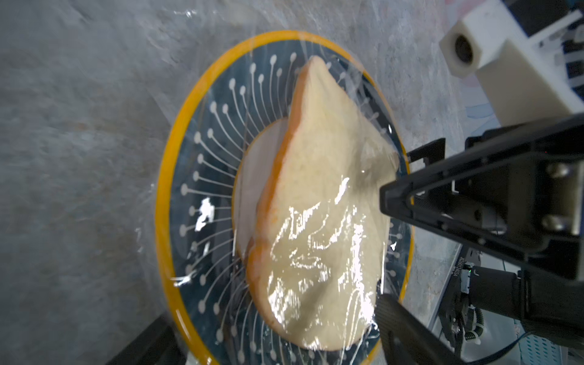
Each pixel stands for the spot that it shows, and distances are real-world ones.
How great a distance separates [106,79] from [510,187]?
0.21m

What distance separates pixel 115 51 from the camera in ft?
0.32

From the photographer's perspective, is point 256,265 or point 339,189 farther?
point 339,189

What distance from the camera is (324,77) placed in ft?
0.40

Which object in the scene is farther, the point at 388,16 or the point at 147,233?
the point at 388,16

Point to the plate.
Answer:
(164, 206)

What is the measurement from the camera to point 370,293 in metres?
0.12

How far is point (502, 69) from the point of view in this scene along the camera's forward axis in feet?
0.42

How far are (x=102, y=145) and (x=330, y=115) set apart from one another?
0.373 feet

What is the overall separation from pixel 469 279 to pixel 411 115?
271 millimetres

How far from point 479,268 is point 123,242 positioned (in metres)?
0.48

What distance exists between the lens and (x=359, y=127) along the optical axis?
13.4 centimetres

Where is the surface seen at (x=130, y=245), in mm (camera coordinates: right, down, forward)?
(-74, 26, 97)

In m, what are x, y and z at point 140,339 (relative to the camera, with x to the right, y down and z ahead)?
(-0.048, 0.047, 0.067)

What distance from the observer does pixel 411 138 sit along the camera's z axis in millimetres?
281

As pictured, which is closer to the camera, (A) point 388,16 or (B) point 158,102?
(B) point 158,102

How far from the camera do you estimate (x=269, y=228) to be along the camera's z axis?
0.09 metres

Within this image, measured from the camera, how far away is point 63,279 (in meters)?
0.08
